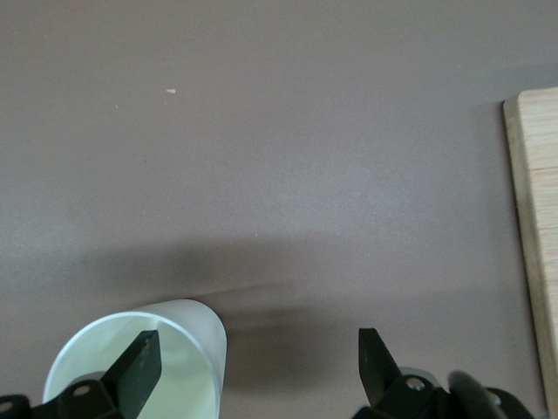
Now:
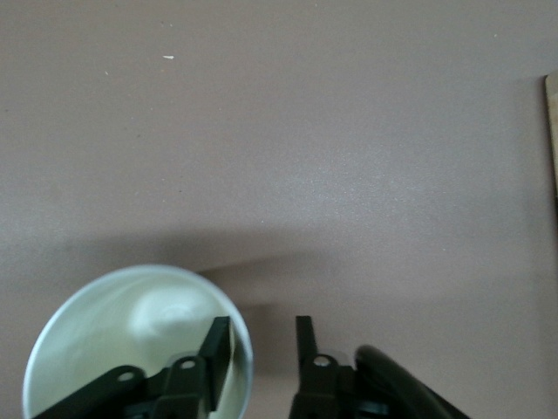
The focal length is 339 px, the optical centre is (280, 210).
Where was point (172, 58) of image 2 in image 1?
[174, 91]
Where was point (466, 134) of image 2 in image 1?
[436, 154]
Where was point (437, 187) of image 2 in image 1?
[411, 201]
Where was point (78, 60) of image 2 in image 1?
[92, 95]
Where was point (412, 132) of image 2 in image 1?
[388, 152]
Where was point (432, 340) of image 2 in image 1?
[409, 338]
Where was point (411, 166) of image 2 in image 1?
[387, 183]
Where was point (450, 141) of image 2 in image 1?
[421, 160]
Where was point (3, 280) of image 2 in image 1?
[26, 291]
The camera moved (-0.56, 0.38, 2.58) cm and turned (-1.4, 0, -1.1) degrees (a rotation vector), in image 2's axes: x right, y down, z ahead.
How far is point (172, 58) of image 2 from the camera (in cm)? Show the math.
Same point in image 1: (174, 91)
Lens distortion: small
With the camera's turn undone = (174, 91) rotated by (1.4, 0, 1.1) degrees = (175, 80)
Parallax in y = 80 − 58 = 22 px
Pixels from centre = 80 − 210 = -130 px
Depth = (focal length × move down − pixels from centre × move ahead) / parallax = (339 × 0.38 − (-130) × 2.58) / 22 = (128.82 − (-335.4)) / 22 = 464.22 / 22 = 21.1 cm
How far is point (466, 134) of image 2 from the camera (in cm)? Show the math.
Same point in image 1: (436, 154)
Lens distortion: small
With the camera's turn undone = (436, 154) rotated by (1.4, 0, 1.1) degrees = (438, 148)
Parallax in x = 438 − 466 = -28 px
Pixels from centre = 438 − 280 = 158 px
Depth = (focal length × move right − pixels from centre × move ahead) / parallax = (339 × (-0.56) − 158 × 2.58) / (-28) = (-189.84 − 407.64) / (-28) = -597.48 / (-28) = 21.3 cm
